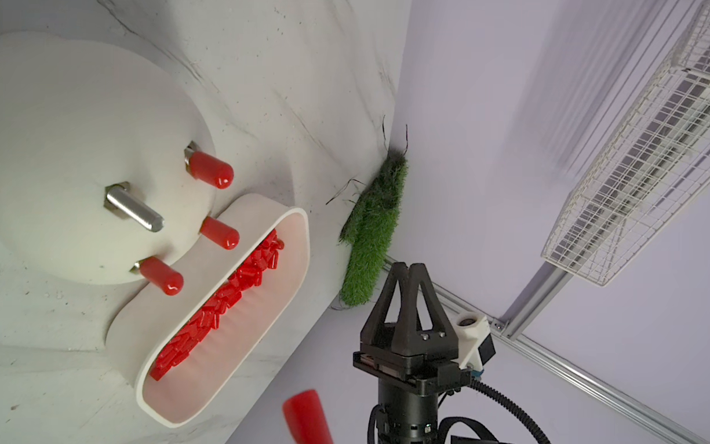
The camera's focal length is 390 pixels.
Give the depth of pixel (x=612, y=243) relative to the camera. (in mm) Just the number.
613

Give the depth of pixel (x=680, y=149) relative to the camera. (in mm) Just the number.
528

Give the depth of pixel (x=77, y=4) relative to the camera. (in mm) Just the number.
224

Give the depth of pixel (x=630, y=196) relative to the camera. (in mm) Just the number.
592

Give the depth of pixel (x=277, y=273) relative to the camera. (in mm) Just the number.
528

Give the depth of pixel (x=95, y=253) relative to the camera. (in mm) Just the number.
174

